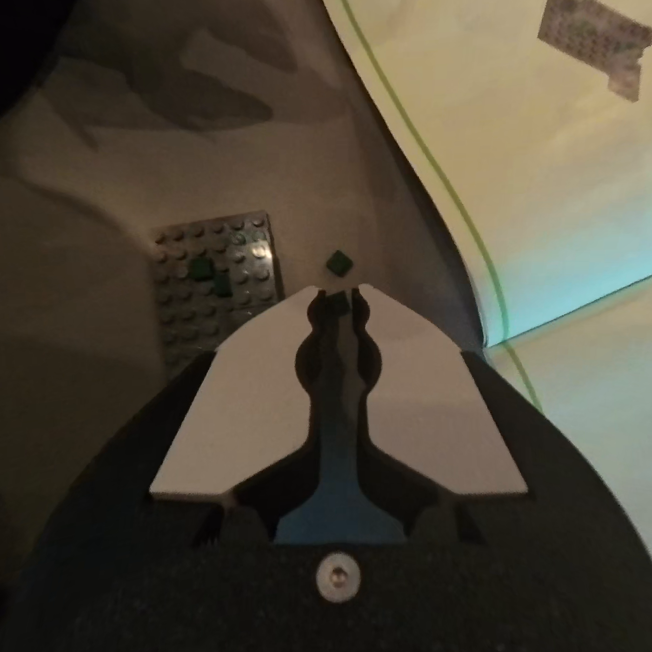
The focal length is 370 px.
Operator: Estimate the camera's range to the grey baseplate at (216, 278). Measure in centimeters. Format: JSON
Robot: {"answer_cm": 15}
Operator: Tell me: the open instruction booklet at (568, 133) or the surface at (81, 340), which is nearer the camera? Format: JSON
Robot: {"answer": "open instruction booklet at (568, 133)"}
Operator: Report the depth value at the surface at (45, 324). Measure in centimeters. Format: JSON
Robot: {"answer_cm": 16}
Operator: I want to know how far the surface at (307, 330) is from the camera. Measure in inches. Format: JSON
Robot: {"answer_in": 4}
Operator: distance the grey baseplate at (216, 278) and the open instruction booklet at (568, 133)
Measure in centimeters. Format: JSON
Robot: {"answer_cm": 14}
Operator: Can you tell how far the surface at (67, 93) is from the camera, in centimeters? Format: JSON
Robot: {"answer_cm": 16}
